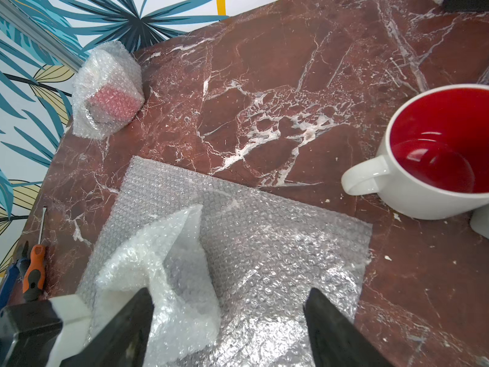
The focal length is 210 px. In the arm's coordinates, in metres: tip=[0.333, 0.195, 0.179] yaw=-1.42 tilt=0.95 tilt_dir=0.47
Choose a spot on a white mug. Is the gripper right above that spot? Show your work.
White mug: pixel (449, 162)
Going straight down, the gripper lands at: (286, 288)
Gap right in the image ≈ 0.171 m
Gap up in the image ≈ 0.109 m
Image right, in the arm's axes = (cos(yaw), sin(yaw)) = (cos(-1.42), sin(-1.42)) = (0.150, -0.989)
Image up, in the arm's axes = (-sin(yaw), cos(yaw)) = (0.989, 0.150)
Move = gap right * image right + gap up * image up = 0.171 * (0.150, -0.989) + 0.109 * (0.989, 0.150) = (0.133, -0.153) m
New position = tip + move = (0.333, 0.195) + (0.133, -0.153) = (0.466, 0.042) m
Length of the move = sqrt(0.133^2 + (-0.153)^2) = 0.203 m
Lined up (within 0.02 m)? 0.203 >= 0.02, so no
